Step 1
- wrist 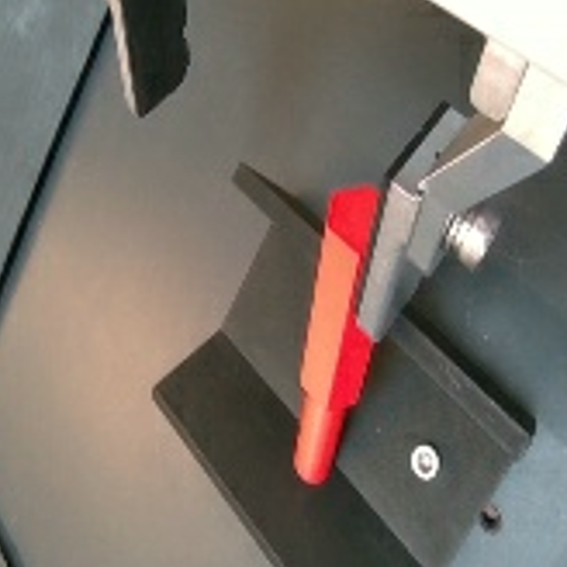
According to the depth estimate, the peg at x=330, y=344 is 7 inches from the camera.
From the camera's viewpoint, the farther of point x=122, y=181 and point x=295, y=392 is point x=122, y=181.
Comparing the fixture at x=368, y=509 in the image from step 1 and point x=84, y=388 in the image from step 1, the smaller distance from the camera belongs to the fixture at x=368, y=509 in the image from step 1.
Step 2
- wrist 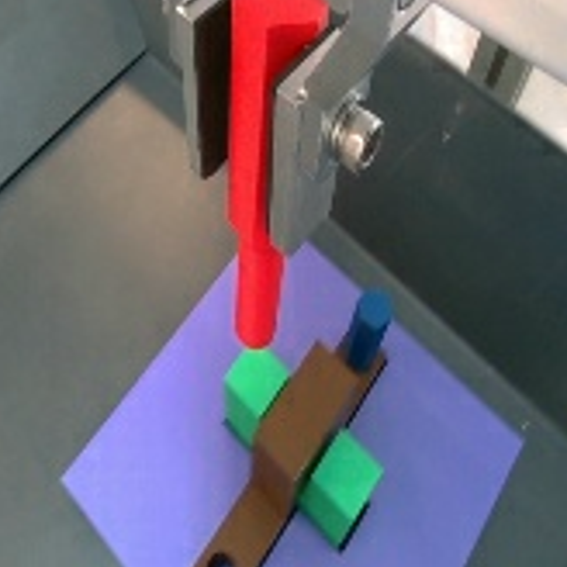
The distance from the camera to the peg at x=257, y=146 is 5 inches.
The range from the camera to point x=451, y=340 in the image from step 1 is 8 inches.
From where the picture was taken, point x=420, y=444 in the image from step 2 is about 15 inches away.
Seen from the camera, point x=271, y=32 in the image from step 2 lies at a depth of 5 inches.
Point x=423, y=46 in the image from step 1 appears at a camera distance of 9 inches.
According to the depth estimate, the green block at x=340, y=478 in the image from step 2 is 13 inches from the camera.
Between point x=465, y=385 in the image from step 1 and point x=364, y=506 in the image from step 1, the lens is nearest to point x=465, y=385 in the image from step 1.
